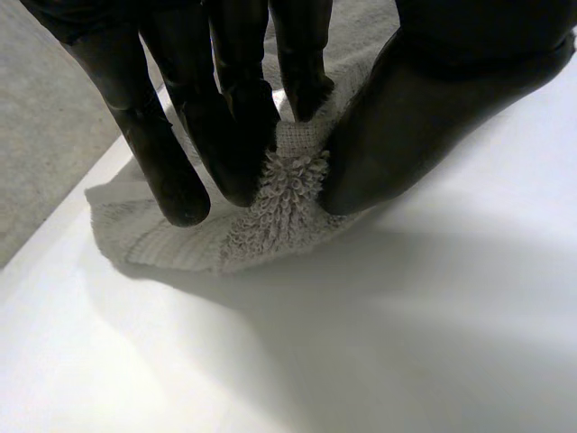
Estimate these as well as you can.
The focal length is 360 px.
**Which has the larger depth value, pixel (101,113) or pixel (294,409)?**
pixel (101,113)

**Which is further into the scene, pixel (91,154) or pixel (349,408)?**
pixel (91,154)

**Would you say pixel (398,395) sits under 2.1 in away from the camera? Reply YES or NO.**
NO

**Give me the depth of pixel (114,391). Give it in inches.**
7.9

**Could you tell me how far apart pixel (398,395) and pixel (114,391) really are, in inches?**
6.4

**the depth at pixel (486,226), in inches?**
6.1

